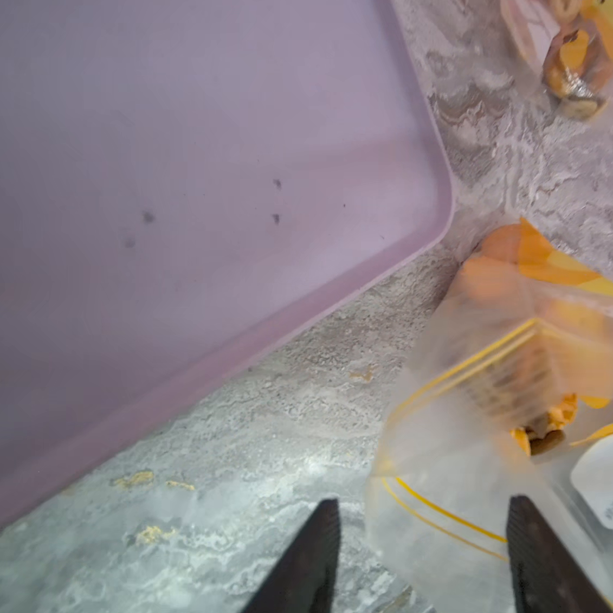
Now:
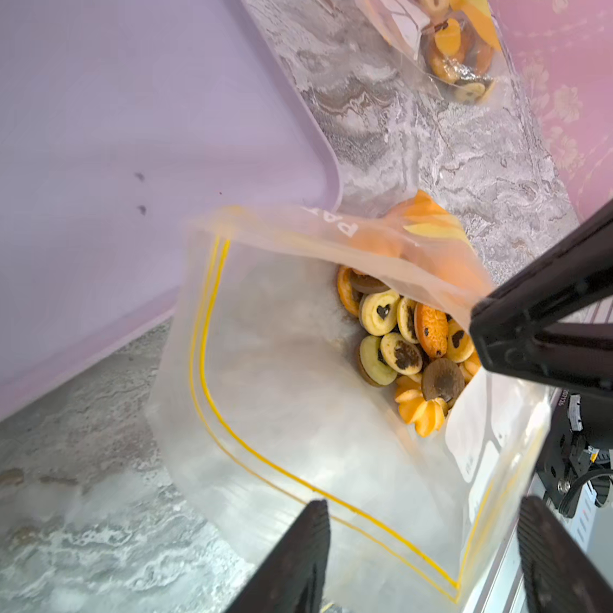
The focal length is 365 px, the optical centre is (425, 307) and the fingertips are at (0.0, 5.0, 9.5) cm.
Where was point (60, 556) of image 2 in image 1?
[176, 556]
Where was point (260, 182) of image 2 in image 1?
[379, 196]
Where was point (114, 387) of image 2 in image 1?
[233, 396]
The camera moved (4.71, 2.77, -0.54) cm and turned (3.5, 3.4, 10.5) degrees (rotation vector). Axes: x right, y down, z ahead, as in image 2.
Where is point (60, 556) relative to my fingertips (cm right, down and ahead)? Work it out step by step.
In image 1: (176, 556)
Lens distortion: small
Corrected for the turn = (176, 556) rotated by (-3.5, -3.4, -10.5) degrees = (187, 650)
Parallax in x = 187 - 60 = 127 px
Pixels from centre = 187 - 425 = -238 px
Depth = (focal length · move right - pixels from centre · move ahead) / parallax = (365 · 4.71 - (-238) · (-0.54)) / 127 = (1719.15 - 128.52) / 127 = 1590.63 / 127 = 12.5 cm
Right of the camera ≈ -12.5 cm
Down from the camera ≈ 8.0 cm
From the fingertips = (right, down, depth) - fingertips = (-12.5, 8.0, 12.5) - (0.0, 5.0, 9.5) = (-12.5, 3.0, 3.0) cm
Is that point where the fingertips would close? no
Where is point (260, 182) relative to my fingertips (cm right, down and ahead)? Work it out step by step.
In image 1: (379, 196)
Lens distortion: small
Corrected for the turn = (379, 196) rotated by (-3.5, -3.4, -10.5) degrees = (340, 231)
Parallax in x = 340 - 260 = 80 px
Pixels from centre = 340 - 425 = -85 px
Depth = (focal length · move right - pixels from centre · move ahead) / parallax = (365 · 4.71 - (-85) · (-0.54)) / 80 = (1719.15 - 45.9) / 80 = 1673.25 / 80 = 20.9 cm
Right of the camera ≈ -9.5 cm
Down from the camera ≈ -6.7 cm
From the fingertips = (right, down, depth) - fingertips = (-9.5, -6.7, 20.9) - (0.0, 5.0, 9.5) = (-9.5, -11.7, 11.4) cm
Is that point where the fingertips would close? no
